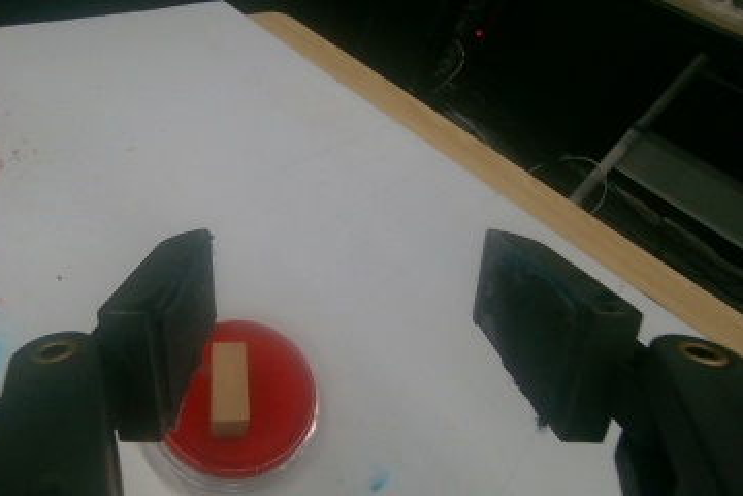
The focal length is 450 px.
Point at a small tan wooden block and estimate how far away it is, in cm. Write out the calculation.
Position in the image: (230, 399)
Opposite edges: (230, 344), (230, 437)
Size in the image = 437 - 344 = 93 px
True size ≈ 3.8 cm
Distance from the camera = focal length × true size / size in the image = 450 × 3.8 / 93 = 18.4 cm
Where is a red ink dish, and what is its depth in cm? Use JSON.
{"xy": [219, 463], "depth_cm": 18.6}
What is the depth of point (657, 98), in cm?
128.3
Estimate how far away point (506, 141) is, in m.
1.681
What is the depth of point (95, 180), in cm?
29.6
